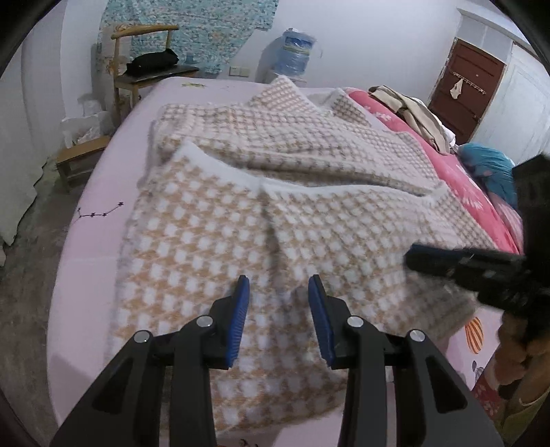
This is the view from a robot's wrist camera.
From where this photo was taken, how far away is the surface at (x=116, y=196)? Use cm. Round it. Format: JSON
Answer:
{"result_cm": 15}
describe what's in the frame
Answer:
Fuzzy off-white speckled fabric is spread on a pale pink-lilac cover, with black gripper fingers in front, a hand and another black tool at the right, and a wooden chair and blue water jug in the background.
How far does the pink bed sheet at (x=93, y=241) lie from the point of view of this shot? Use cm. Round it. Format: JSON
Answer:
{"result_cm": 12}
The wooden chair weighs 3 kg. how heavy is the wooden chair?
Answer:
3 kg
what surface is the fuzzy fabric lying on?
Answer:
It's lying on a flat surface with a pale pink-lilac cover, inside a room.
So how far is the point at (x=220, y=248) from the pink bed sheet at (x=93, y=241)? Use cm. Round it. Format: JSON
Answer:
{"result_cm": 11}
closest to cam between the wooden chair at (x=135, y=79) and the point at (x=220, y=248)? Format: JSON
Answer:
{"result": "point at (x=220, y=248)"}
